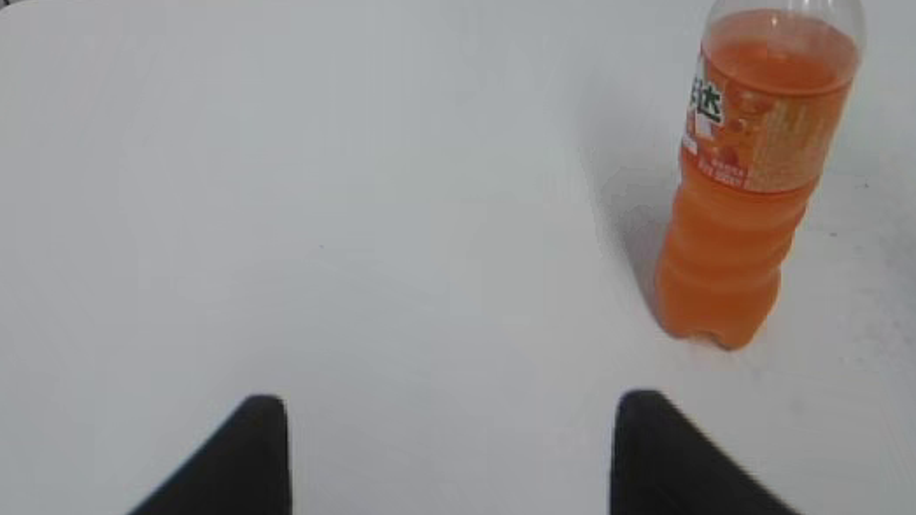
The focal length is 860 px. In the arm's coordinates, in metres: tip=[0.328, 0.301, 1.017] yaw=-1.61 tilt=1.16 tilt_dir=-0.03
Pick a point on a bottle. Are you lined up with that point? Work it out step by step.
Bottle: at (755, 146)
Going straight down, the gripper lands: below the image
Gap right in the image ≈ 0.123 m
Gap up in the image ≈ 0.205 m
Image right, in the arm's axes = (cos(yaw), sin(yaw)) = (cos(-1.61), sin(-1.61)) = (-0.039, -0.999)
Image up, in the arm's axes = (-sin(yaw), cos(yaw)) = (0.999, -0.039)
Move = gap right * image right + gap up * image up = 0.123 * (-0.039, -0.999) + 0.205 * (0.999, -0.039) = (0.200, -0.131) m
Target = tip + move = (0.328, 0.301) + (0.200, -0.131) = (0.528, 0.170) m
Distance to move = sqrt(0.200^2 + (-0.131)^2) = 0.239 m
Lined up (within 0.02 m)? 0.239 >= 0.02, so no
